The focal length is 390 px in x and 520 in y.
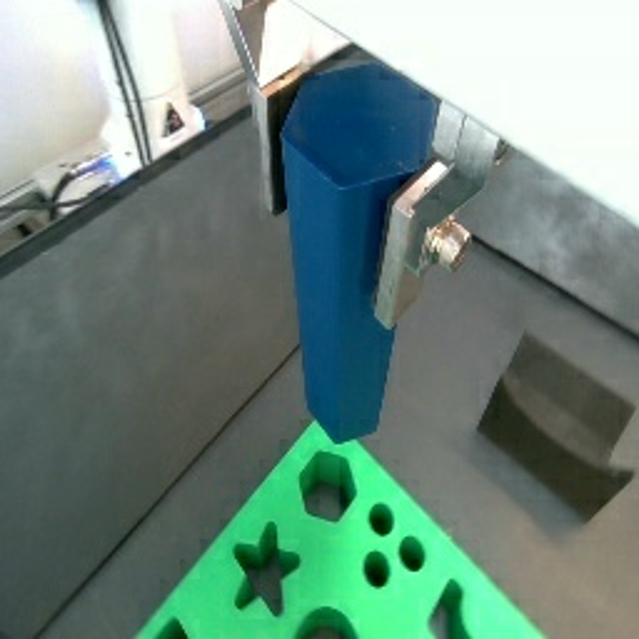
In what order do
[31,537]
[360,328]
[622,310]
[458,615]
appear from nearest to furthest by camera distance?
[360,328]
[458,615]
[31,537]
[622,310]

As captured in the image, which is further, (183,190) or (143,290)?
(183,190)

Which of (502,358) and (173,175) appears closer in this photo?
(173,175)

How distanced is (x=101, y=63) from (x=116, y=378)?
34.2 cm

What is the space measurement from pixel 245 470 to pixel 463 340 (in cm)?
29.6

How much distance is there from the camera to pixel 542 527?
0.382 metres

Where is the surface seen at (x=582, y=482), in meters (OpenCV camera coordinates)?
(0.257, 0.115, 0.367)

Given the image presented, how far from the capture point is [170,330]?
40.6 centimetres

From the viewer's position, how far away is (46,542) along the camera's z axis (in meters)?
0.340

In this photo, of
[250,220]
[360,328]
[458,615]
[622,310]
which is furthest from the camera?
[622,310]

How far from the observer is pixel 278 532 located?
1.091 feet

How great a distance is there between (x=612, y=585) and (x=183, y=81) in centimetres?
67.4

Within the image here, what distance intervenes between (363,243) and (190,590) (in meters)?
0.274

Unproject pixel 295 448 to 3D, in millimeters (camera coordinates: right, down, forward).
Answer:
(-15, 90, 372)

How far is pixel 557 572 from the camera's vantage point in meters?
0.361

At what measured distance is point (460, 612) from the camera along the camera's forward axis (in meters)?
0.305

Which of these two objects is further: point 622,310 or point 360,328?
point 622,310

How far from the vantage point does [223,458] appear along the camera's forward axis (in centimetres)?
42.2

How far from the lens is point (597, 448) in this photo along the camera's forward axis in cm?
41.6

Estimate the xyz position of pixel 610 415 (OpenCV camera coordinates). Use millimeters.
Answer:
(322, 76, 417)

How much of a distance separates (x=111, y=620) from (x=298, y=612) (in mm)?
175

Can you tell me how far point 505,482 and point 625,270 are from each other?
28.6cm

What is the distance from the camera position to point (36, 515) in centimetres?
33.7
